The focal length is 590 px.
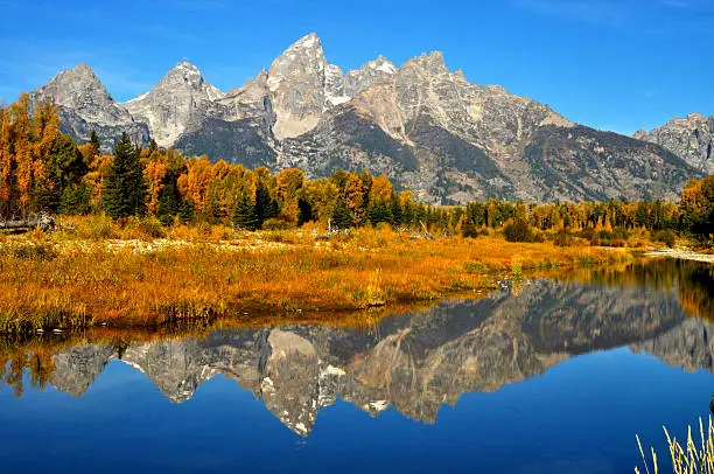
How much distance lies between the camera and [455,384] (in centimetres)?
1894

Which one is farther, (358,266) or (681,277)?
(681,277)

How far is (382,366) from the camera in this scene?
68.5 feet

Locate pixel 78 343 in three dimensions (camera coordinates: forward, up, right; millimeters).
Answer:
(20781, -3748, -9771)

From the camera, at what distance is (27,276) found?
87.1 ft

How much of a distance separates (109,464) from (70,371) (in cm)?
693

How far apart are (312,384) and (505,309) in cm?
1795

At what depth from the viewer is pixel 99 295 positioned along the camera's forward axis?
2511cm

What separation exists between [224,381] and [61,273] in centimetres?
1381

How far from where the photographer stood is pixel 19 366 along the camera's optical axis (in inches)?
707

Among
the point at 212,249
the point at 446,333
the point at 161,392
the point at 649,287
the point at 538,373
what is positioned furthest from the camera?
the point at 649,287

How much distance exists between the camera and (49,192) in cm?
6950

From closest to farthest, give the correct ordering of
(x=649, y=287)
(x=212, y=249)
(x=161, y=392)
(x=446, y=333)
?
(x=161, y=392), (x=446, y=333), (x=212, y=249), (x=649, y=287)

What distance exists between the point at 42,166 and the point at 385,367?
5286 centimetres

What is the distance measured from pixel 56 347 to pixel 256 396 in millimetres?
7848

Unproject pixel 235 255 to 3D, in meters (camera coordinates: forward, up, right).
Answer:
(38.09, -1.16, -7.85)

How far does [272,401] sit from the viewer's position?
16797 millimetres

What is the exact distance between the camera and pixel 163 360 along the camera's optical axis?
19.7 meters

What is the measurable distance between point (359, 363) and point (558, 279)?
36134 mm

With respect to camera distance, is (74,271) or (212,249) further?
(212,249)

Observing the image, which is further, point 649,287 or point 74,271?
point 649,287

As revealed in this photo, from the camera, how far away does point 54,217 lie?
166 feet

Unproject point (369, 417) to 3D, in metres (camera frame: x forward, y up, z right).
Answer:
(15.78, -4.81, 0.33)
